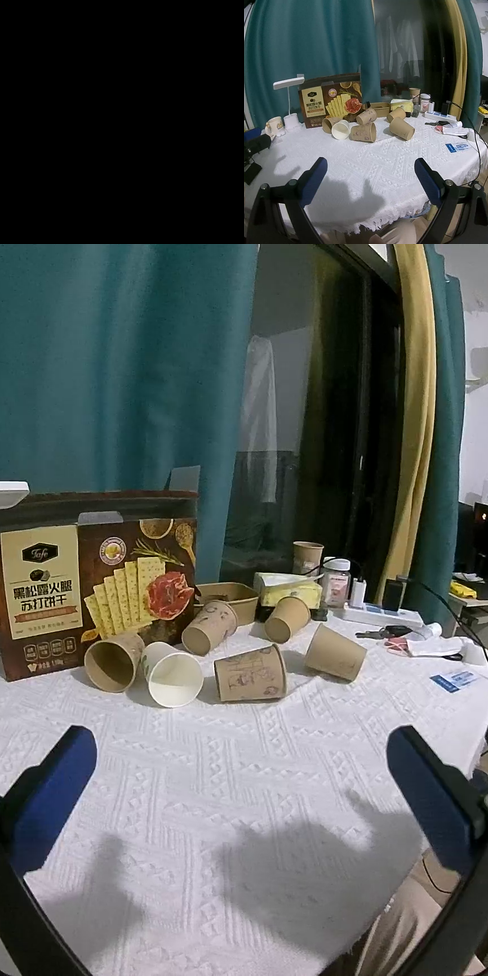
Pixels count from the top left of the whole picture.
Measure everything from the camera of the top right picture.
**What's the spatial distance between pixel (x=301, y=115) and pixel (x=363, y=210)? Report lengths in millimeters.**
Close to 676mm.

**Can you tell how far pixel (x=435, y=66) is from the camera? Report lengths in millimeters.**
That's 955mm.

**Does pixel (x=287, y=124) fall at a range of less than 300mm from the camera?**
no

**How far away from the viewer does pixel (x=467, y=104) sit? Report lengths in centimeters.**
Roughly 73.2cm from the viewpoint.

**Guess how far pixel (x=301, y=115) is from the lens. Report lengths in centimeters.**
About 67.3cm from the camera.

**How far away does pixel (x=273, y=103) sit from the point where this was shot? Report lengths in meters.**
I'd estimate 0.571m.

